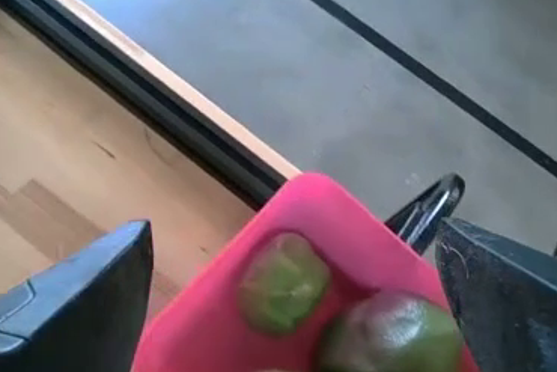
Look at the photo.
Q: If the gripper moves 0.5 meters in the direction it points, is it still short of the black rail at (128, 74), or not? Answer yes or no.
A: No
Q: Is the pink basket at (264, 223) beyond where the jaws end up after a 0.18 meters advance along their pointing direction? Answer yes or no.
A: No
Q: In the left-right direction, how far is the pink basket at (264, 223) from the fingers?
A: Left by 0.008 meters
Q: To grab the black rail at (128, 74), do I steer left or right?
A: Left
